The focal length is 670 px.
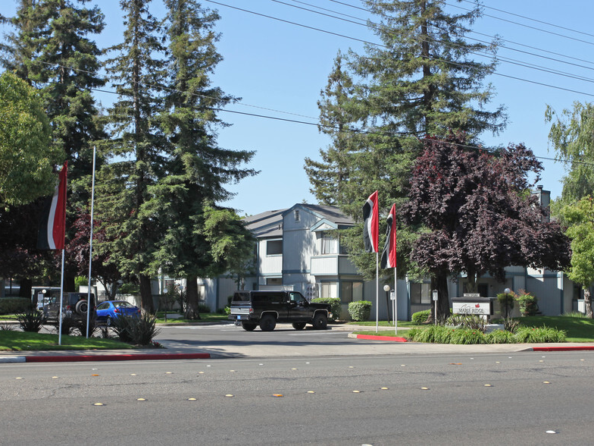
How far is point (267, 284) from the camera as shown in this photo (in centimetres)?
5015

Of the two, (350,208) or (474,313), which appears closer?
(474,313)

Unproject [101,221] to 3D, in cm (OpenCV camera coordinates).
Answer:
(-1258, -7, 4369)

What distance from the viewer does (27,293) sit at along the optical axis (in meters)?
53.9

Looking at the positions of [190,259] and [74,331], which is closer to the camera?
[74,331]

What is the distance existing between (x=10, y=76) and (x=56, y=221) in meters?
4.39

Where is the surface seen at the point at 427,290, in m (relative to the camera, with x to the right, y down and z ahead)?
(8.72, 4.47, 44.69)

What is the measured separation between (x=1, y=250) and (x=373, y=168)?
20.1 m

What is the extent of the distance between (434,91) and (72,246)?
985 inches

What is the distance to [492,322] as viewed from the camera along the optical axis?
31523 millimetres

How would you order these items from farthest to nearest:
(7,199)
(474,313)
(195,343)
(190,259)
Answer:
(190,259)
(474,313)
(195,343)
(7,199)

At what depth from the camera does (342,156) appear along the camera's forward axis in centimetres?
4132

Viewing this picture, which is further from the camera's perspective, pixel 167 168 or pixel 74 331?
pixel 167 168

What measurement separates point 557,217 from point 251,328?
21738 millimetres

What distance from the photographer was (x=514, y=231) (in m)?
28.4

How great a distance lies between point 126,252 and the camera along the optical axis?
4180cm

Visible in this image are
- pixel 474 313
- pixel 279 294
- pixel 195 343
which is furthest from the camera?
pixel 279 294

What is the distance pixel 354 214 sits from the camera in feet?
124

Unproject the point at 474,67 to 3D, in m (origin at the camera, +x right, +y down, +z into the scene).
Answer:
(9.88, -8.66, 37.20)

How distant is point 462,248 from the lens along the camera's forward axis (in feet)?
95.5

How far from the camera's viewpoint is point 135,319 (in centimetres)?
2146

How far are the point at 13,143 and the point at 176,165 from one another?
25038 millimetres

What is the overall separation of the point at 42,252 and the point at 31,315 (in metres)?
7.95
